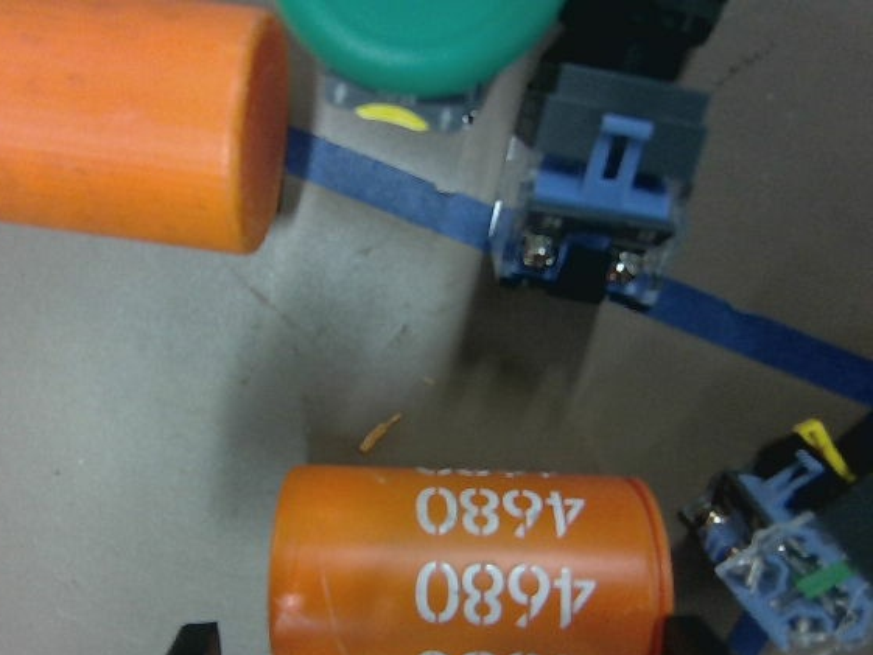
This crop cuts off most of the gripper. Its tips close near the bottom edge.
Q: vertical offset of the green cap at pixel 414,38 from the tool axis in the gripper's frame?
A: In the gripper's frame, the green cap at pixel 414,38's up/down displacement from the approach line is 10cm up.
